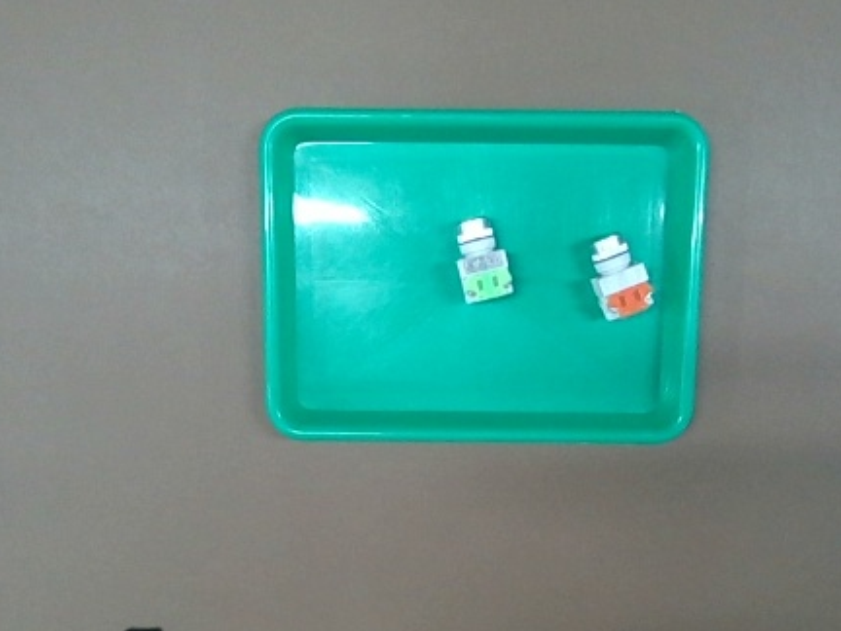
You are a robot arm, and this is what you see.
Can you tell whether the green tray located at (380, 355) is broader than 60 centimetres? no
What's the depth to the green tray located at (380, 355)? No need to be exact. That's 61 centimetres.
